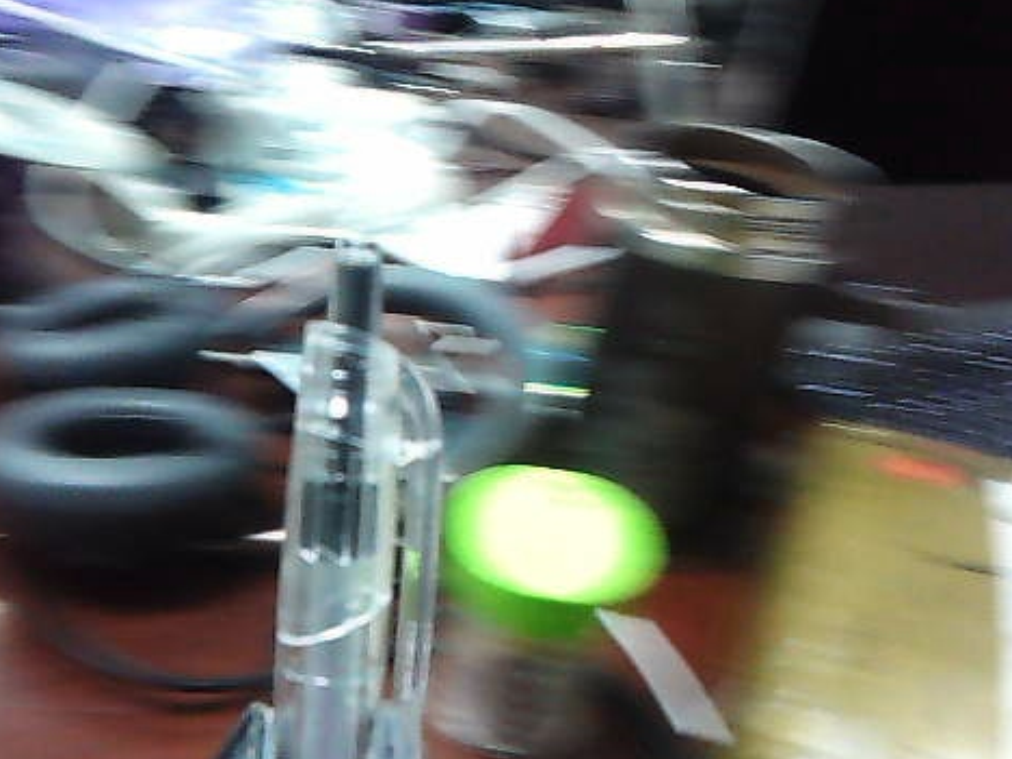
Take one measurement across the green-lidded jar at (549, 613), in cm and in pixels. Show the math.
Actual size ≈ 9.3 cm
Endpoints: (539, 757), (560, 470)
Size in pixels = √((560 - 539)² + (757 - 470)²) = 288 px
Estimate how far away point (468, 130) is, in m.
0.760
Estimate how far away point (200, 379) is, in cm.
42.8
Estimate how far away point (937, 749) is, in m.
0.208
